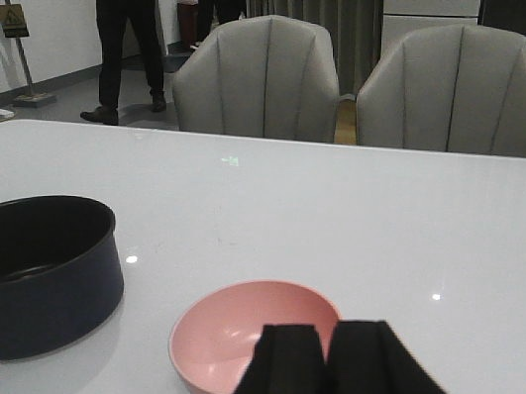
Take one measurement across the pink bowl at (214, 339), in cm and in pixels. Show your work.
Real size ≈ 12.8 cm
Opposite edges: (178, 371), (321, 295)
Size in the image = √((321 − 178)² + (371 − 295)²) = 162 px
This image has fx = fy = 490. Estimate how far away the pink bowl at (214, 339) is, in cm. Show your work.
Distance from the camera = focal length × real size / size in the image = 490 × 12.8 / 162 = 38.7 cm
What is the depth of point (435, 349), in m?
0.44
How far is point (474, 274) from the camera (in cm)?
54.5
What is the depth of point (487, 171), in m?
0.80
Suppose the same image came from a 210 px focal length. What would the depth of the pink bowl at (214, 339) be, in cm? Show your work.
Distance from the camera = focal length × real size / size in the image = 210 × 12.8 / 162 = 16.6 cm
